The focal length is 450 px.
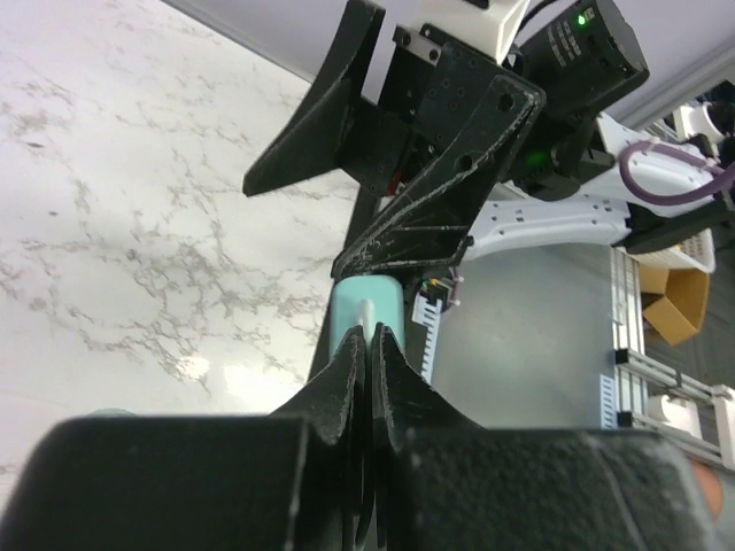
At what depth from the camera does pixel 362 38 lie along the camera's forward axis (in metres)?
0.239

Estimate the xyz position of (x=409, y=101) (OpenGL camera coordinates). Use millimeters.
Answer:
(21, 103, -264)

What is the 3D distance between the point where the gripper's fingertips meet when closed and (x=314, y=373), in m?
0.404

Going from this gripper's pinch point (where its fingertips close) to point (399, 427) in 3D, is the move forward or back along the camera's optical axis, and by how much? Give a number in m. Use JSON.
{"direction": "back", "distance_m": 0.079}

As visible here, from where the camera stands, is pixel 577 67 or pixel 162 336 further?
pixel 162 336

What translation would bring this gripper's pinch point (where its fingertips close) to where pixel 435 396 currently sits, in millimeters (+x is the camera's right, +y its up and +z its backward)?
(14, -5, 61)

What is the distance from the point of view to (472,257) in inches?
20.66

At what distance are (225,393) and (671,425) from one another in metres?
0.762

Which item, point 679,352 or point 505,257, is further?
point 679,352

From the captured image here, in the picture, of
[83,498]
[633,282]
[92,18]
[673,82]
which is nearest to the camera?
[83,498]

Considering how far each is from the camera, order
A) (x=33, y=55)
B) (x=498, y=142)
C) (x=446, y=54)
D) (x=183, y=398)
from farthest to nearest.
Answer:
(x=33, y=55) > (x=183, y=398) > (x=446, y=54) > (x=498, y=142)

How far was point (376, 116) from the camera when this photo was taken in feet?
0.882

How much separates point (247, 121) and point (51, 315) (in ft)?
1.094

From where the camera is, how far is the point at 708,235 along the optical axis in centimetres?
90.9

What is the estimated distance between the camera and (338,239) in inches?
24.10

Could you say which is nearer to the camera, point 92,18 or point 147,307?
point 147,307

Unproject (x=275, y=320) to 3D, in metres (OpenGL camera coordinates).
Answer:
(-0.117, -0.052, -0.533)

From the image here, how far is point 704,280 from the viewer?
207.3 centimetres

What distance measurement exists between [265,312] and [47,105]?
330 millimetres

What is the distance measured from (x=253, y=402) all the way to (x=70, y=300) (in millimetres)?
209

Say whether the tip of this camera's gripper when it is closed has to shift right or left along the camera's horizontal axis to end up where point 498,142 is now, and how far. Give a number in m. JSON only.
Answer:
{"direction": "right", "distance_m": 0.060}

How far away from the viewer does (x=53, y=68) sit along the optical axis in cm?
50.5

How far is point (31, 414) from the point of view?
398 mm

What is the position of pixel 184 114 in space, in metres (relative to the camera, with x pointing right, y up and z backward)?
(-0.239, 0.205, -0.563)

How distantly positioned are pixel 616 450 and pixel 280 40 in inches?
30.02

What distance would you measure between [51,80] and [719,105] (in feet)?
4.723

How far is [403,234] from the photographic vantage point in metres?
0.224
